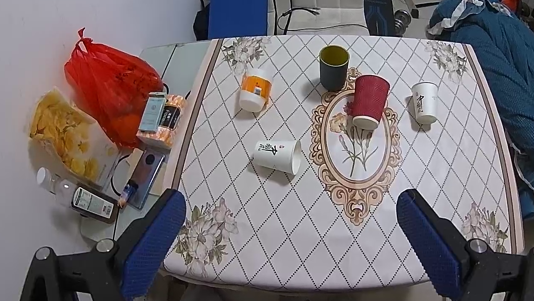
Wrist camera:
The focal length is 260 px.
1. If a spotlight sweeping sideways lit the orange-and-white cup at [256, 84] first and then the red cup at [370, 93], which way was it moving, left or right?
Right.
2. Which way, left or right in the camera view, would the white paper cup at [424, 93] need to slide to close the horizontal gap with the orange-and-white cup at [256, 84]?
Left.
3. Is the white paper cup at [424, 93] closer to the left or right edge of the photo?
Right.
4. When adding a border on one side to centre the red cup at [370, 93], which side gets the border, right or left?
Right.
